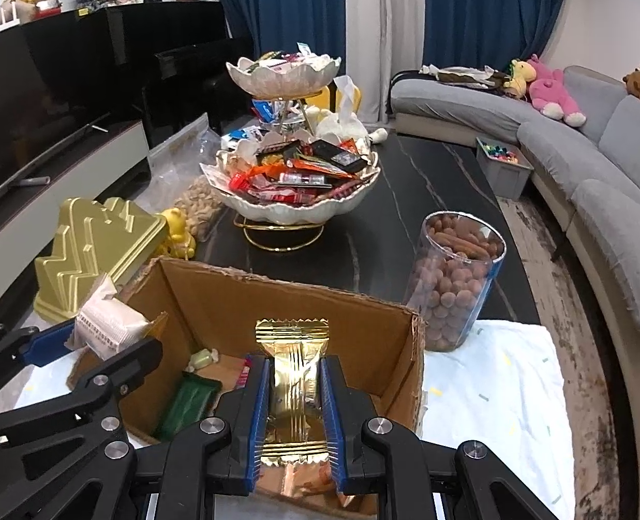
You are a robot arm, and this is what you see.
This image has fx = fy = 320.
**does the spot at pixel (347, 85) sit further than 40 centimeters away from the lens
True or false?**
true

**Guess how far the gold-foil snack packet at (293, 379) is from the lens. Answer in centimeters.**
Somewhere near 11.3 centimeters.

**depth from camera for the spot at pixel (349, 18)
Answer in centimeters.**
The camera is 184.4 centimeters from the spot at pixel (349, 18).

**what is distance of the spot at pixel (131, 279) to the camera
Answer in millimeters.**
It's 347 millimeters away.

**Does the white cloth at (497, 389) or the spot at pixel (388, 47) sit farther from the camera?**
The spot at pixel (388, 47), it's more distant.

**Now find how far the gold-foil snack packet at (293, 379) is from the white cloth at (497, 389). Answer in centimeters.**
It comes to 32.3 centimeters.

